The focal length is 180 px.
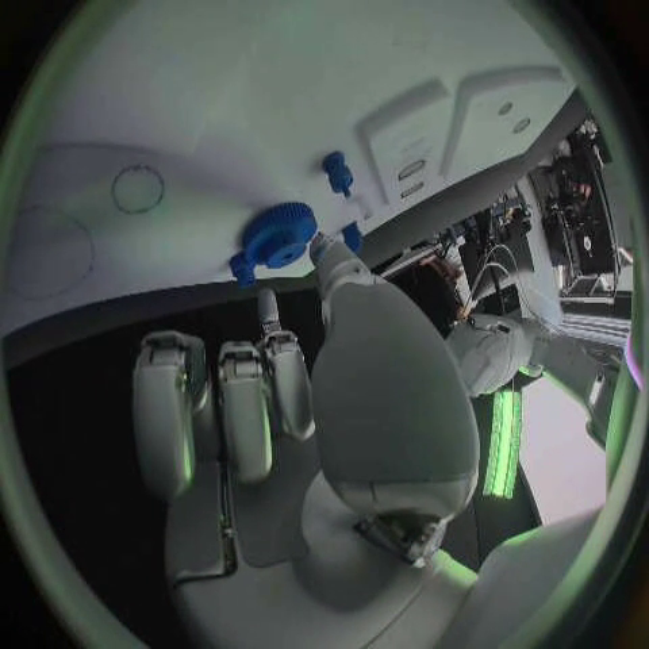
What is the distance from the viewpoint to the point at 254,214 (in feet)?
0.360

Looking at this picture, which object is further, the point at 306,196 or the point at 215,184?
the point at 306,196

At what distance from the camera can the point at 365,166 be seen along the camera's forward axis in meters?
0.108

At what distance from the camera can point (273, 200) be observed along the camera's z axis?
0.107m

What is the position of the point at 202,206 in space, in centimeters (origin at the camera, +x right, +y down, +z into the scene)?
(-6.3, -5.1, 7.9)

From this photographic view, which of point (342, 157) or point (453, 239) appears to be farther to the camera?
point (453, 239)

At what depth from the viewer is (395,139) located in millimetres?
81

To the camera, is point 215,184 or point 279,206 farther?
point 279,206

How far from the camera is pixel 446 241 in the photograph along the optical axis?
3.616 ft

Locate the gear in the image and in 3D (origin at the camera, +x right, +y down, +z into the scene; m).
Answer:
[277, 237], at (-0.030, -0.051, 0.127)

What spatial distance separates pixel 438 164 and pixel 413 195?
0.049m

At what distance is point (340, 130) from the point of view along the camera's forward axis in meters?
0.074

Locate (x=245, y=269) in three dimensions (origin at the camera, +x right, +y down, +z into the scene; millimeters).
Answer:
(-63, -38, 148)

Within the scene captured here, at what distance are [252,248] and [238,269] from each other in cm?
3.0

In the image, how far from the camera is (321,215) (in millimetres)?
153

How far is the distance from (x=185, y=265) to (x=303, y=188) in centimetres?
10.0

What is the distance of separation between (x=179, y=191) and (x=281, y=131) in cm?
5.3

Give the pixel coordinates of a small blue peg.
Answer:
(335, 171)

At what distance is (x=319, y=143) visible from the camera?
0.079m
